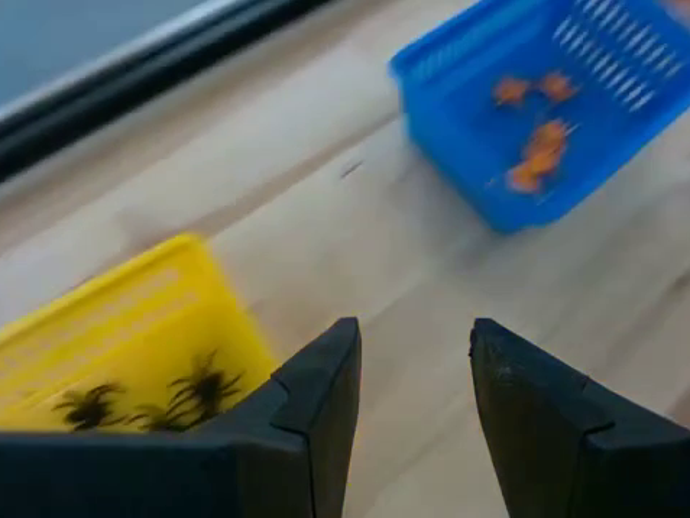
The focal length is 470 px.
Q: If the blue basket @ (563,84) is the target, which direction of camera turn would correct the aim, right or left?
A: right
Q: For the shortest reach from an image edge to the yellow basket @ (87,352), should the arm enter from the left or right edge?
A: left
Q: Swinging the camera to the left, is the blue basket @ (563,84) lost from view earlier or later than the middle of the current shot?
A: earlier
